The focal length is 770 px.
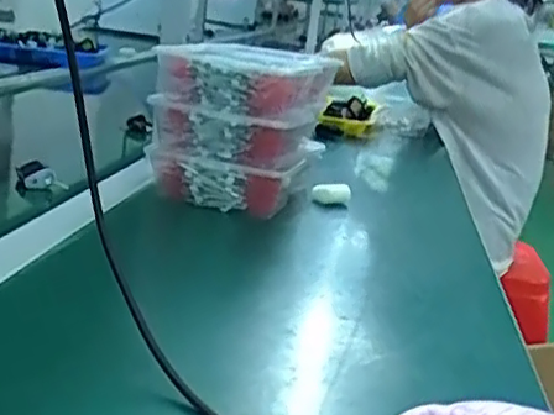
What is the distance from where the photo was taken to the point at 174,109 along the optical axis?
85.7 cm

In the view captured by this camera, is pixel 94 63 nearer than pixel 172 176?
No

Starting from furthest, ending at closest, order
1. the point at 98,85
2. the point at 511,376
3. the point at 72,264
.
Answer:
the point at 98,85
the point at 511,376
the point at 72,264

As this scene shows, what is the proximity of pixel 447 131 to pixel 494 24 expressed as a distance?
8.86 inches

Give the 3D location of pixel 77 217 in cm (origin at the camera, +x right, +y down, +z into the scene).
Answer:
(-19.9, 1.0, 76.1)

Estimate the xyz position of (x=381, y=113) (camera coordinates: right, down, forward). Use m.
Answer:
(0.214, -0.194, 1.589)

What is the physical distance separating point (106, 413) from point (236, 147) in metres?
0.429

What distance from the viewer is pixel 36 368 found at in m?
0.467

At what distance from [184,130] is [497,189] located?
0.833 meters

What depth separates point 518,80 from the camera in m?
1.531

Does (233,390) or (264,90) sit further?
(233,390)

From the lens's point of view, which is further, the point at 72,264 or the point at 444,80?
the point at 444,80

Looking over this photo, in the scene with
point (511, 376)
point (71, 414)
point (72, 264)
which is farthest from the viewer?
point (511, 376)

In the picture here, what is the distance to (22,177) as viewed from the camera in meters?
0.876

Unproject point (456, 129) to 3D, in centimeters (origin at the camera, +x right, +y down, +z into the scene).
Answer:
(34.0, -14.8, 146.7)

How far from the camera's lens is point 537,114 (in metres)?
1.536

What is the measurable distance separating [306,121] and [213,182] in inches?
5.56

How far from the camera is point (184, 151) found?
0.840 meters

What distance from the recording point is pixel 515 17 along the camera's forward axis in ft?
4.993

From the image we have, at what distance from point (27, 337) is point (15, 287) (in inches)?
3.17

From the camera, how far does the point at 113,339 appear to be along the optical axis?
0.502 meters

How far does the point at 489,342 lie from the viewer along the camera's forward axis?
1337mm

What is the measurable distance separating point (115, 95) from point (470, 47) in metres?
0.965
